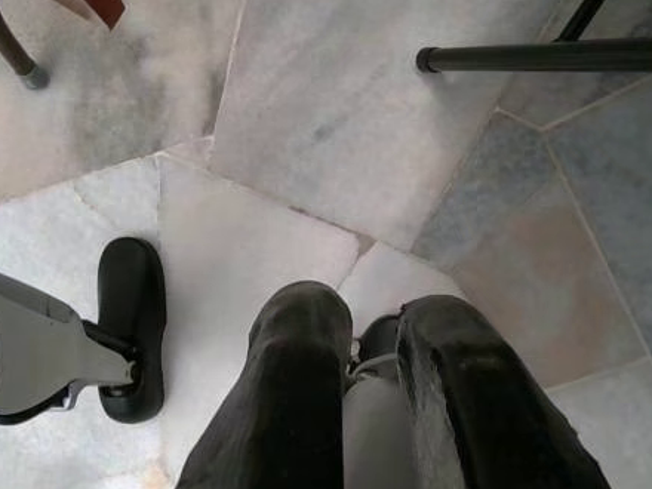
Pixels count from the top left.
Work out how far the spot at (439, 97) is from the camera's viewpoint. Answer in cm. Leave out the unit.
63.2
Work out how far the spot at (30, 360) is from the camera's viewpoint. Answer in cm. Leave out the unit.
39.8
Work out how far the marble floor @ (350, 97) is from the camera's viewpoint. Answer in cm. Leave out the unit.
63.9
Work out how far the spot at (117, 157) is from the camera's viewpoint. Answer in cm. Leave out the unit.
65.0
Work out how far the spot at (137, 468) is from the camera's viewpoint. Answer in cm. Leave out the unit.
65.5
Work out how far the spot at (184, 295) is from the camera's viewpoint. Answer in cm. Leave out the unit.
66.2
